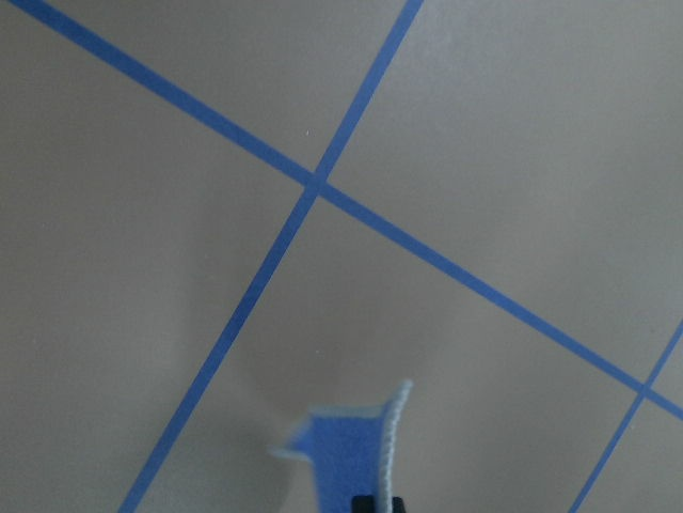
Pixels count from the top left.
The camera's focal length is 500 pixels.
Given the surface at (355,401) and the surface at (131,438), return the one farther from the camera.
surface at (355,401)
Which of these is closer to the viewer: the surface at (243,494) or the surface at (49,172)?
surface at (49,172)
If you measured straight from the surface at (355,401) to the surface at (243,494) with a ruler, what would you get in centimetres? A rough figure will do.
10
